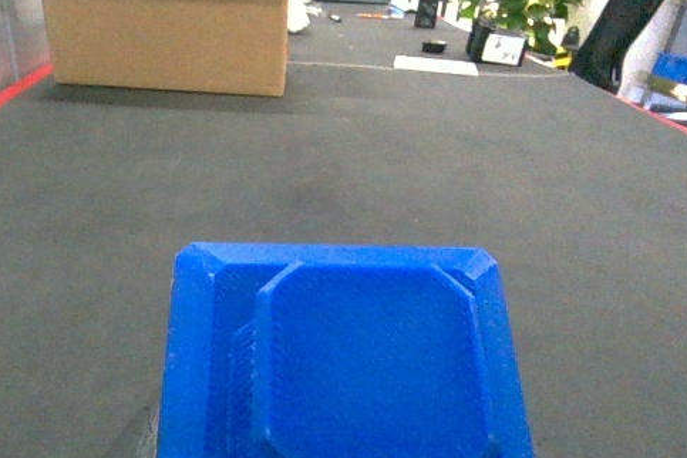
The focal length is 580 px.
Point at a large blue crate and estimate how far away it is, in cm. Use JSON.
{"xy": [343, 454], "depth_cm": 6.3}
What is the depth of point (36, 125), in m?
0.927
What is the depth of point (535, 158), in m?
0.917
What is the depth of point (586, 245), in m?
0.656
